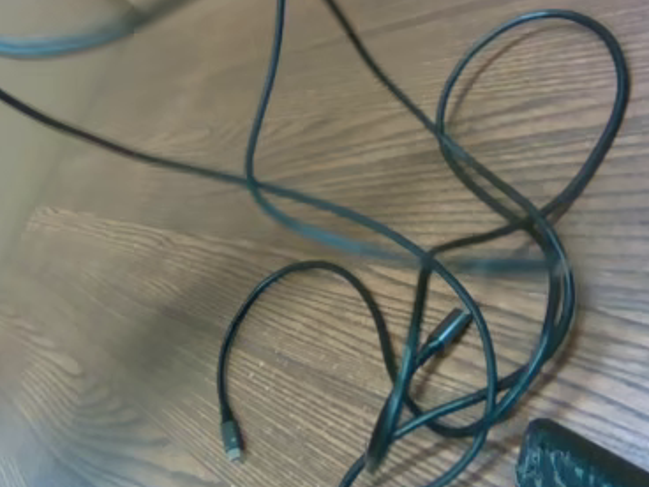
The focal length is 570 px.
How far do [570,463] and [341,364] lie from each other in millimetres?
268

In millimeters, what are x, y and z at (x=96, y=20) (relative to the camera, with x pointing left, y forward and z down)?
(412, 979, -404)

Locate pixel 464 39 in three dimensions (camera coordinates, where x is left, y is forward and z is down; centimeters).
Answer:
(-9.7, 41.9, -14.4)

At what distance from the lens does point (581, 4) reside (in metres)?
0.367

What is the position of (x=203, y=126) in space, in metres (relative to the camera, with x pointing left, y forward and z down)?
(0.136, 0.628, -0.131)

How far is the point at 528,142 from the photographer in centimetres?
34.2

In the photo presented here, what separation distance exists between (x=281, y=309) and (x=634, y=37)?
0.863 ft

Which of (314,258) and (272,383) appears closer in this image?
(272,383)

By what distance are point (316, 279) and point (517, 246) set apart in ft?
0.446

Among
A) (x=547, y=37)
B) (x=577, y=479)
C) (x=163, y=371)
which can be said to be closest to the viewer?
(x=577, y=479)

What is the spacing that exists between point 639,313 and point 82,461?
1.432ft

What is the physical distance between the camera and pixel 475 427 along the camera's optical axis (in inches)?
11.04

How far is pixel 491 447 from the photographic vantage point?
0.901ft

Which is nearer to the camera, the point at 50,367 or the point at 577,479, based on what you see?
the point at 577,479

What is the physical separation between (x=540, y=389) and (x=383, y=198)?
0.164m

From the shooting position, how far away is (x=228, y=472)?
1.201 feet

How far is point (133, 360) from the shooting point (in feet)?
1.636

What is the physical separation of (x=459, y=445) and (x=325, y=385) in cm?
9.2

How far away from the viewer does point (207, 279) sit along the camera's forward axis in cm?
48.3

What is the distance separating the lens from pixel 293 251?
429 millimetres

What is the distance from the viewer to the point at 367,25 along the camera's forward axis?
507mm

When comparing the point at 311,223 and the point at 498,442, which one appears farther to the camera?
the point at 311,223

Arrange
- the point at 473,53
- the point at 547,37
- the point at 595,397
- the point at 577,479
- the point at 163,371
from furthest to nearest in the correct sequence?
1. the point at 163,371
2. the point at 473,53
3. the point at 547,37
4. the point at 595,397
5. the point at 577,479
